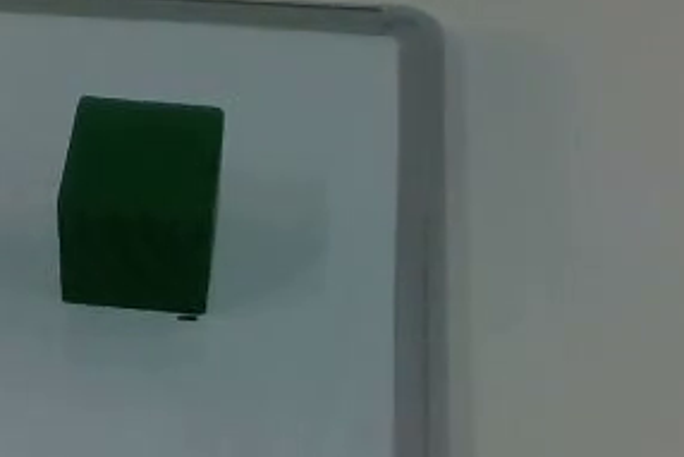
Does the green cube at pixel (144,204) surpass 91 millimetres in width? Format: JSON Answer: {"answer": false}
What is the depth value of the green cube at pixel (144,204)? (in millimetres) Format: JSON Answer: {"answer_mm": 449}
